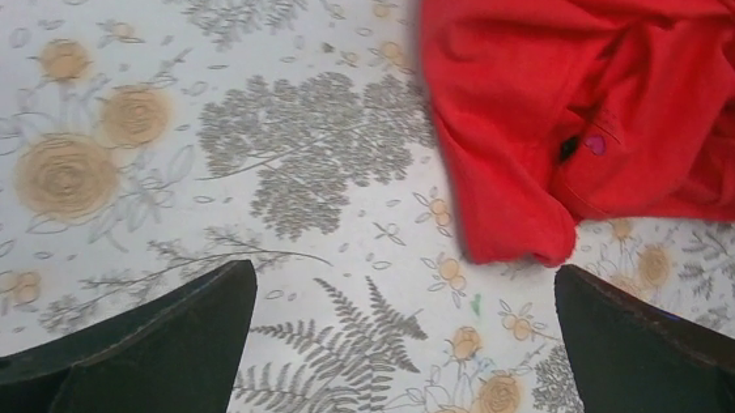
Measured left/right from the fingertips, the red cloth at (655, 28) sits 14.8cm right.
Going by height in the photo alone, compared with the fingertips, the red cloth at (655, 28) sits higher.
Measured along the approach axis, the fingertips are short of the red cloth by 19.9cm.
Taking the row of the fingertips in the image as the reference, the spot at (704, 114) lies above it.
